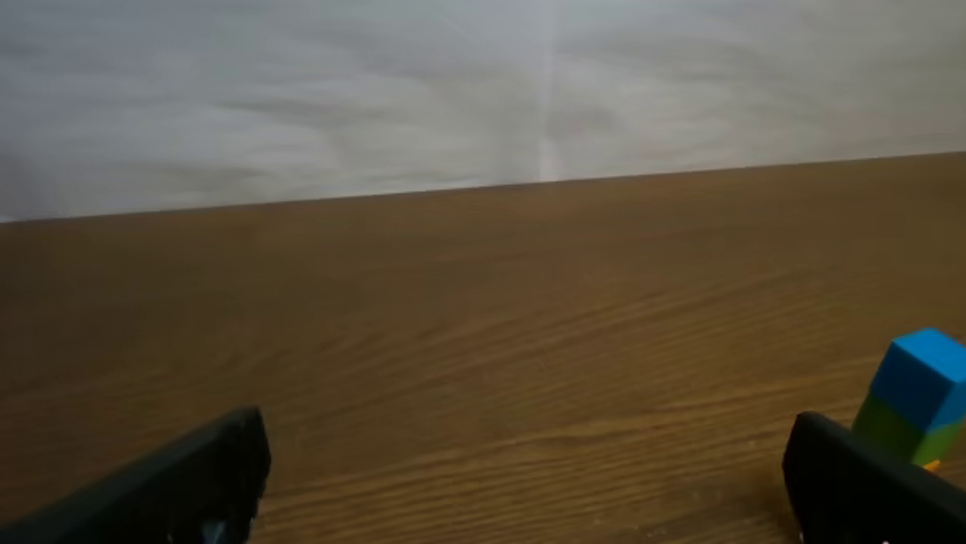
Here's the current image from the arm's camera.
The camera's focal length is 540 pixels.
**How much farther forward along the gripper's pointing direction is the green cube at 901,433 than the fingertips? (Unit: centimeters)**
Estimated 11.3 centimeters.

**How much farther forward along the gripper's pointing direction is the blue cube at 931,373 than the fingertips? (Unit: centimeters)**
Estimated 11.1 centimeters.

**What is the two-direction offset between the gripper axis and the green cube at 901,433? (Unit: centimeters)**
Go 16.1 centimeters to the right and 10.4 centimeters down.

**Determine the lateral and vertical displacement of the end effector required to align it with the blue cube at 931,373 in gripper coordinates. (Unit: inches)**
The sideways and vertical offset from the gripper's axis to the blue cube at 931,373 is 6.3 inches to the right and 2.7 inches down.

